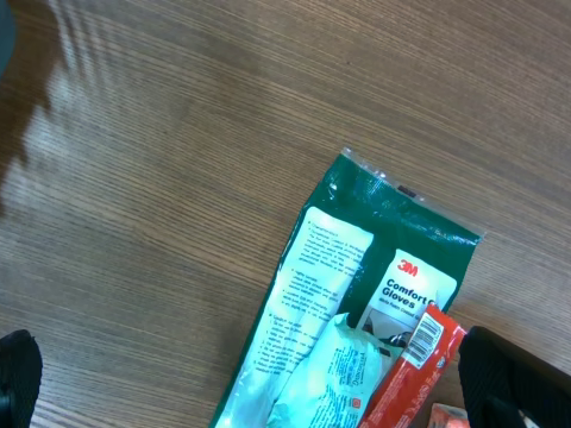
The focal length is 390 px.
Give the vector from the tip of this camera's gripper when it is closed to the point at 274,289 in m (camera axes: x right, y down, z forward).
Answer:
(-0.001, 0.017, 0.165)

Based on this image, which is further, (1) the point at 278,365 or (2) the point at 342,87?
(2) the point at 342,87

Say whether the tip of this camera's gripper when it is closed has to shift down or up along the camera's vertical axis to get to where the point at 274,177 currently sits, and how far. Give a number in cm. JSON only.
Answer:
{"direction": "up", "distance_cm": 6.0}

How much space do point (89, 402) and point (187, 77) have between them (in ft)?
0.75

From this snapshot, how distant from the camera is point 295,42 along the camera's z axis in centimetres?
27.8

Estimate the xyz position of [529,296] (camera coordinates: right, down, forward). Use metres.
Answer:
(0.198, 0.067, 0.325)

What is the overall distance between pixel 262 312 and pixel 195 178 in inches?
3.99

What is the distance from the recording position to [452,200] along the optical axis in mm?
308

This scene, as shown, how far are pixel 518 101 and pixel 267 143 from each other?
0.685ft

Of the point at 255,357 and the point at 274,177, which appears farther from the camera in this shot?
the point at 274,177

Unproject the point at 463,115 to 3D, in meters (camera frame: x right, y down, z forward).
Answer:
(0.138, -0.076, 0.309)

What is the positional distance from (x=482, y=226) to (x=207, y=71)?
24.0cm

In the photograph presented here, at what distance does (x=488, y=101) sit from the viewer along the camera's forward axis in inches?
12.38

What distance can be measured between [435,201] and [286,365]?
16.7 centimetres

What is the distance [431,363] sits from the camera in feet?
0.81

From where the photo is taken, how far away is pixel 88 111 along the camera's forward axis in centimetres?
24.6

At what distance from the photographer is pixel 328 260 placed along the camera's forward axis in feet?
0.88

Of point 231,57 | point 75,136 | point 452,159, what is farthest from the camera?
point 452,159

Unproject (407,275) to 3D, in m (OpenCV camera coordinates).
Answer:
(0.086, 0.044, 0.281)

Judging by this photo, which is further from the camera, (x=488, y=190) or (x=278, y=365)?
(x=488, y=190)

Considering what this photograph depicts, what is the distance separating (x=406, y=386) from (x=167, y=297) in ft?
0.54

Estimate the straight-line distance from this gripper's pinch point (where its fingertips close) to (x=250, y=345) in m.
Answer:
0.17

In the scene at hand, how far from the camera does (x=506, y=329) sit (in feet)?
1.05

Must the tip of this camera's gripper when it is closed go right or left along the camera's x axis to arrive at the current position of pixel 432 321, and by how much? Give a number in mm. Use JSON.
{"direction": "right", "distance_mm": 101}

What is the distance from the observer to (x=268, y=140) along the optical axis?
274mm

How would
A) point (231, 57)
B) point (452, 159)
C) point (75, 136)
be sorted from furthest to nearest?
point (452, 159) → point (231, 57) → point (75, 136)

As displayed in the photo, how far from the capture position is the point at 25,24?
237 mm
